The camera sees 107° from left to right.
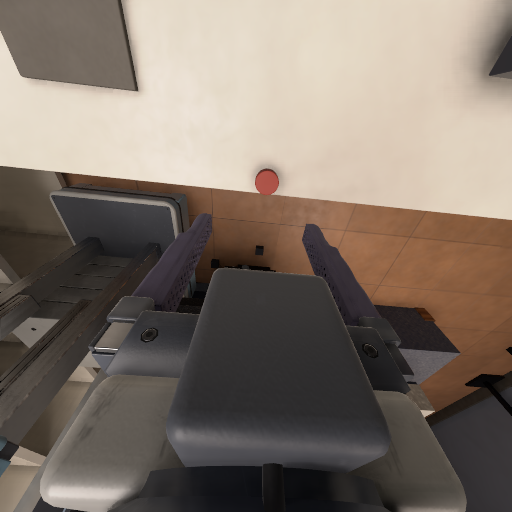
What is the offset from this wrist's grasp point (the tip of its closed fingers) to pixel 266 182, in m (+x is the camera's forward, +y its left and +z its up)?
(0.100, -0.013, 0.079)

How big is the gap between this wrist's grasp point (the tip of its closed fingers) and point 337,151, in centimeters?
18.4

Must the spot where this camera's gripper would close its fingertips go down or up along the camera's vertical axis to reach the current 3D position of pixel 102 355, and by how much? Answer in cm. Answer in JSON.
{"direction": "down", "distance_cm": 5.7}

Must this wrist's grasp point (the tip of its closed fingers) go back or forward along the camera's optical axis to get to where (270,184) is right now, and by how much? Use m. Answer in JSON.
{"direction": "forward", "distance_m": 0.101}

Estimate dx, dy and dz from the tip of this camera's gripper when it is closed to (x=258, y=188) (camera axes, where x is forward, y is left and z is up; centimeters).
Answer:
(10.5, -0.1, 7.2)

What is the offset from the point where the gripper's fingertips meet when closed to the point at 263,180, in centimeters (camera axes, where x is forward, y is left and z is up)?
(9.9, -0.8, 8.1)

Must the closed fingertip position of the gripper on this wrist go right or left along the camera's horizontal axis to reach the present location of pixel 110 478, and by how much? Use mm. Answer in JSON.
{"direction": "left", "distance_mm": 28}

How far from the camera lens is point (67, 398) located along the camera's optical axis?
1.250 meters

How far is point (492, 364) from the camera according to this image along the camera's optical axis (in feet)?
6.423

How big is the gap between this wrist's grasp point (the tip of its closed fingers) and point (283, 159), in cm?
15.1

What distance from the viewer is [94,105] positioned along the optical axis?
0.235m

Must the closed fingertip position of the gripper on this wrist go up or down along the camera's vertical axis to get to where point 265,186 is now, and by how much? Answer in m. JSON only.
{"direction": "up", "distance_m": 0.074}

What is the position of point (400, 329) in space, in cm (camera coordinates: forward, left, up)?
(131.6, -100.8, -51.3)

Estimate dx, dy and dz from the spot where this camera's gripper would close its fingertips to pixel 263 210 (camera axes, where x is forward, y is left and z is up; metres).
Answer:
(0.909, -0.041, 0.234)

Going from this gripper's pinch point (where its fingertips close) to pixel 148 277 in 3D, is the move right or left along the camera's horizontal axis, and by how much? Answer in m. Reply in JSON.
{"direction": "left", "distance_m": 0.053}

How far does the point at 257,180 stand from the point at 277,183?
2.9 centimetres

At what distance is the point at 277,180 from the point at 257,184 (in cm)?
2.9

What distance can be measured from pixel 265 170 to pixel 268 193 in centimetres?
3.1

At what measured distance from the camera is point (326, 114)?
0.770 feet

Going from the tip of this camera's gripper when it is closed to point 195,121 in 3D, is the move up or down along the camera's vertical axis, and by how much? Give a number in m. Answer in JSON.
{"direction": "up", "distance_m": 0.147}
